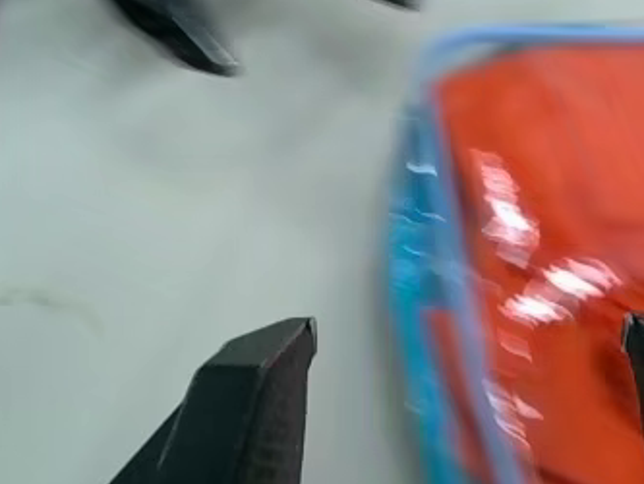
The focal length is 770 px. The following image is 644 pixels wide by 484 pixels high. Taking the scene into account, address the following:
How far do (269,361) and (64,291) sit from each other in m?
0.193

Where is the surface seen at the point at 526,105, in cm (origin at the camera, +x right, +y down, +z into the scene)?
(6.8, -4.5, 25.1)

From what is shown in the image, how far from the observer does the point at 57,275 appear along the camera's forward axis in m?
0.261

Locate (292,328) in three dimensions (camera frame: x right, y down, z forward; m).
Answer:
(-0.003, 0.011, 0.095)

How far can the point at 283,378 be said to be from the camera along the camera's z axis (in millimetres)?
83

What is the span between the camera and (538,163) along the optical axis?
9.28 inches

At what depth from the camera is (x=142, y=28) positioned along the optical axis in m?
0.260

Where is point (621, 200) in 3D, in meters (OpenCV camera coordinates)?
(0.092, -0.013, 0.228)

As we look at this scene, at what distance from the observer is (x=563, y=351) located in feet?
0.659

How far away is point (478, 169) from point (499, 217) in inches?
0.74

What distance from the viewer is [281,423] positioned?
0.263 ft

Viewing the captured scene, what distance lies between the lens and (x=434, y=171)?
236 millimetres

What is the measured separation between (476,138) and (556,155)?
1.02 inches

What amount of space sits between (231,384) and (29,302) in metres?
0.199

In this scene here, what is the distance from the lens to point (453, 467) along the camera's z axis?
0.183 m

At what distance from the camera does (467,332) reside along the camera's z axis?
0.670 ft
